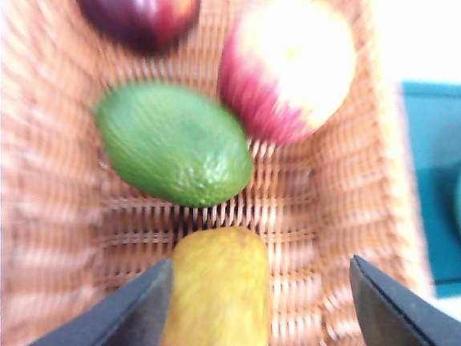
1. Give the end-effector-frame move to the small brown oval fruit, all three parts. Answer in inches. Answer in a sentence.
The move is 0.8 inches to the left, 1.4 inches down and 1.2 inches forward.
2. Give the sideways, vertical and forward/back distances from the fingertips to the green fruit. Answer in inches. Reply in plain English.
Roughly 1.7 inches to the left, 1.0 inches up and 2.6 inches forward.
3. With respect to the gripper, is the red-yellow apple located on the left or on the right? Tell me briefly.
The red-yellow apple? right.
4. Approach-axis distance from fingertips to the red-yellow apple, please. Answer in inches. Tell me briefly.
About 3.2 inches, forward only.
